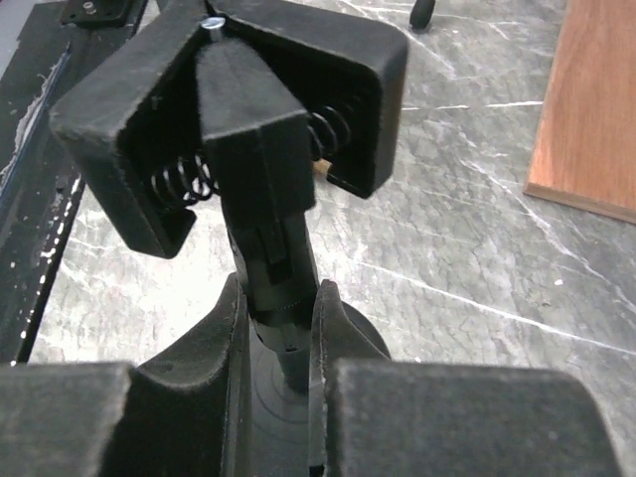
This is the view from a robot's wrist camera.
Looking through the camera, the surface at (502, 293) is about 28.2 centimetres away.
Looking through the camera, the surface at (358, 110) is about 8.1 centimetres away.
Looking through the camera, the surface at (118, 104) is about 7.0 centimetres away.
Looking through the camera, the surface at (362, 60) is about 7.5 centimetres away.
